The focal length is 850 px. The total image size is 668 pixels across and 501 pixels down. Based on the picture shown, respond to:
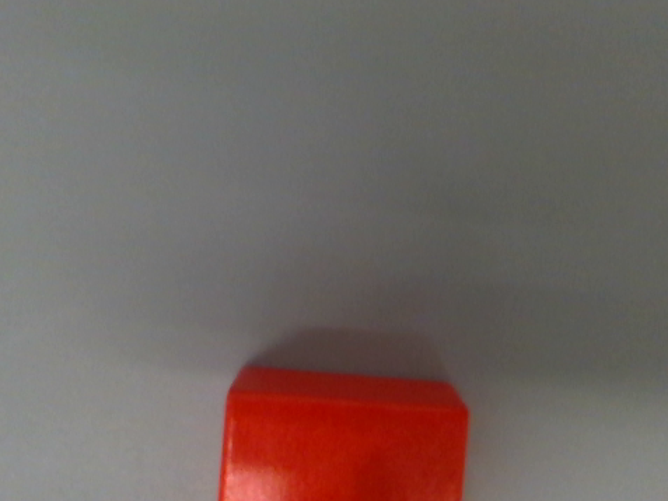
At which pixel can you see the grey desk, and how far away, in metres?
[342,129], 0.170 metres

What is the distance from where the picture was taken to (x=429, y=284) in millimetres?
172

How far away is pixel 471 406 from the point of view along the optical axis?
174 millimetres

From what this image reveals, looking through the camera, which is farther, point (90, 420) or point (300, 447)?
point (90, 420)

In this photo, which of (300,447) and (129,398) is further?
(129,398)

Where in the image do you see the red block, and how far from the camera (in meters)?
(345,479), 0.155 meters

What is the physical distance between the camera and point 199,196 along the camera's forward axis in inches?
6.73

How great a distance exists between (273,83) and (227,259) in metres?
0.036

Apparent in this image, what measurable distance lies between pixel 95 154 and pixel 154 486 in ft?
0.224

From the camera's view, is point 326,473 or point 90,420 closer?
point 326,473

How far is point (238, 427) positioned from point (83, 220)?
0.053 meters

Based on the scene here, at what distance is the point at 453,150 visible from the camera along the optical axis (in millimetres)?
170

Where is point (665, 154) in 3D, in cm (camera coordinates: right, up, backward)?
(6.6, 1.9, -17.0)

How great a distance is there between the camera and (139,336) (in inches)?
6.82

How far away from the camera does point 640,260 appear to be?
0.172 meters

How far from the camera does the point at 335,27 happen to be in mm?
168

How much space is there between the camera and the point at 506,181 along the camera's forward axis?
0.560 ft

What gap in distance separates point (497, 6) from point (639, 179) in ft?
0.145

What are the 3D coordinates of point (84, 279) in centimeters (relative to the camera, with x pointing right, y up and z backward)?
(-5.0, -0.6, -17.2)
